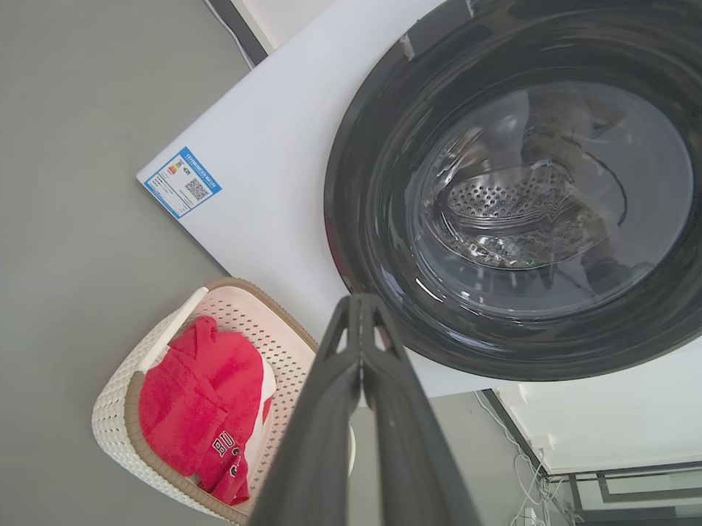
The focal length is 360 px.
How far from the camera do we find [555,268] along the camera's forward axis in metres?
0.450

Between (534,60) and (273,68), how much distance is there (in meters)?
0.258

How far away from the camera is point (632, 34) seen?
265 mm

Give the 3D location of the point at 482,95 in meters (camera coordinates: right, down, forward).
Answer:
(0.129, -0.165, 0.337)

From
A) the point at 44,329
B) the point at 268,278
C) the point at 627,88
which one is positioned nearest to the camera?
the point at 627,88

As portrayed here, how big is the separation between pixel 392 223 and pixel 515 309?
0.210m

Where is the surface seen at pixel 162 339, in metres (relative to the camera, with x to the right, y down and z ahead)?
(-0.194, 0.078, 0.373)

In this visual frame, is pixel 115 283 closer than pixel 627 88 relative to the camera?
No

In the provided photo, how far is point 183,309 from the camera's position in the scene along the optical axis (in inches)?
15.89

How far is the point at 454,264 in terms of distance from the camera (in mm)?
482

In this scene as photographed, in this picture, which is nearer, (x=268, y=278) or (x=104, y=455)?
(x=104, y=455)

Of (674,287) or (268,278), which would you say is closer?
(674,287)

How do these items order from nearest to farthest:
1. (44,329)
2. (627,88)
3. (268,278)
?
1. (627,88)
2. (44,329)
3. (268,278)

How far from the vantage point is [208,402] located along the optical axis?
0.445 meters

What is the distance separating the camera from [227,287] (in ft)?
1.577

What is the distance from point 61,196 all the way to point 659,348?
0.789 m

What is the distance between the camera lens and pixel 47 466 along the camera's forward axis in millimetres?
365

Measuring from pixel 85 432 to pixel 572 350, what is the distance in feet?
1.974

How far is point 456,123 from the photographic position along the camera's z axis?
36.5 centimetres

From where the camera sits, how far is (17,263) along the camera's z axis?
0.410 m

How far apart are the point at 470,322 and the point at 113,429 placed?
42.8cm

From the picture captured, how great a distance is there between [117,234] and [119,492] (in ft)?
1.080

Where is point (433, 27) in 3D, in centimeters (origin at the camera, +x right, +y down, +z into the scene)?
(6.9, -20.0, 28.9)
